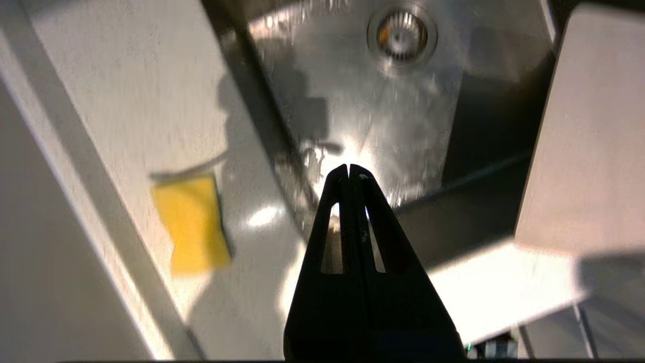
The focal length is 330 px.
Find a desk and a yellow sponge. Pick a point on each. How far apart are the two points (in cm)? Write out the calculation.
Desk: pixel (126, 91), depth ≈ 31.9 cm
Yellow sponge: pixel (194, 222), depth ≈ 33.2 cm
Offset across the image ≈ 14.5 cm
Depth offset = 33.2 − 31.9 = 1.3 cm
Straight-line distance = √(offset across the image² + depth offset²) = √(14.5² + 1.3²) = 14.6 cm
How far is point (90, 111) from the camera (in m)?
0.319
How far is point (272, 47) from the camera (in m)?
0.510
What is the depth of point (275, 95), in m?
0.517
